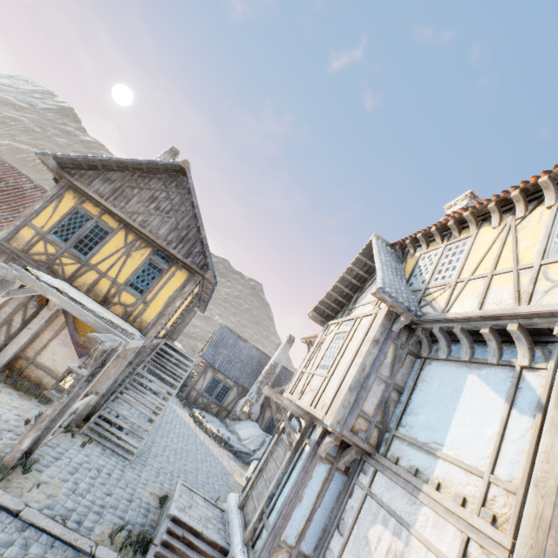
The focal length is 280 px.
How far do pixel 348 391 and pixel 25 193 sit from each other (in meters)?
17.0

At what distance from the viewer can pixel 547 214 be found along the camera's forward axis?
5.19 meters

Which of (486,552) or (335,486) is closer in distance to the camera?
(486,552)

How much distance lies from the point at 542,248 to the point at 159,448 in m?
12.6

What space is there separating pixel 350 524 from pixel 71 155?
12.7 m

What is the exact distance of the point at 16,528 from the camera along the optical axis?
14.8ft

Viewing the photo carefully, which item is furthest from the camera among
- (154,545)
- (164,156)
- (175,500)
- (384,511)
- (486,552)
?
(164,156)

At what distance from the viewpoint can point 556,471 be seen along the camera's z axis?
324 cm

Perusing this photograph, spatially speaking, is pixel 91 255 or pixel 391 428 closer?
pixel 391 428

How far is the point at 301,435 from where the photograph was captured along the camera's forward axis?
22.4ft

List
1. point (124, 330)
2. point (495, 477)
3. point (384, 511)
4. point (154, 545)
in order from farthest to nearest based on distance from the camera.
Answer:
point (124, 330)
point (154, 545)
point (384, 511)
point (495, 477)

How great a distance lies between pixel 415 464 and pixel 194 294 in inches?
409

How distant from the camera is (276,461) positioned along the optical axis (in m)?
7.29

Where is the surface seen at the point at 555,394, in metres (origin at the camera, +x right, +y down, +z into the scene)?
(3.68, 1.53, 3.71)

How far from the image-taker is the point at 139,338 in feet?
27.0

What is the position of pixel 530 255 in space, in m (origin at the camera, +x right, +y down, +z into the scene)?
(4.45, -0.42, 4.94)

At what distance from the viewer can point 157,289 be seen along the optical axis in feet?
33.2

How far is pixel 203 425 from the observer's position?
53.3ft

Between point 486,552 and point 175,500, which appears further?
point 175,500

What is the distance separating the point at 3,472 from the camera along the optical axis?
5.29 m

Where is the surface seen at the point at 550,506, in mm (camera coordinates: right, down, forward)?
(3027, 2531, 3109)

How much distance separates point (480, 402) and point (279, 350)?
682 inches

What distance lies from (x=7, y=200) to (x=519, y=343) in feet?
61.9
